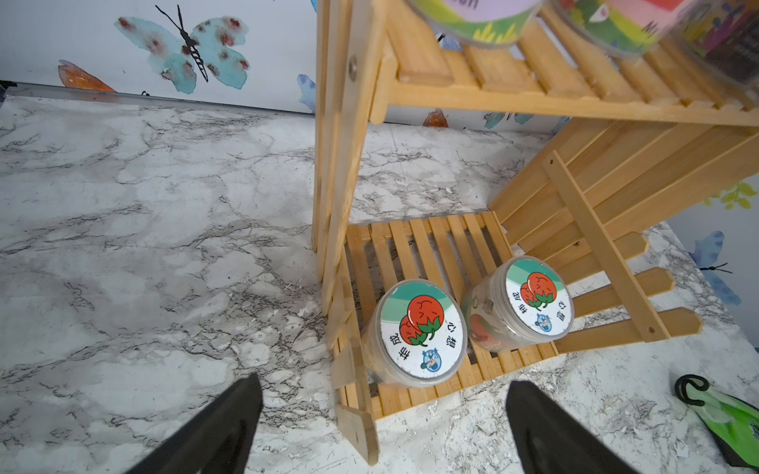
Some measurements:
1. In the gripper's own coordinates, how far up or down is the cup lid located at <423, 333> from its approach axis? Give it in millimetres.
77 mm down
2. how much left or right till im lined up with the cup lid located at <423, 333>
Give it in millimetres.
33 mm to the right
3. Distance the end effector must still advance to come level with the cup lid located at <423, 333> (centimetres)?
about 10.4 cm
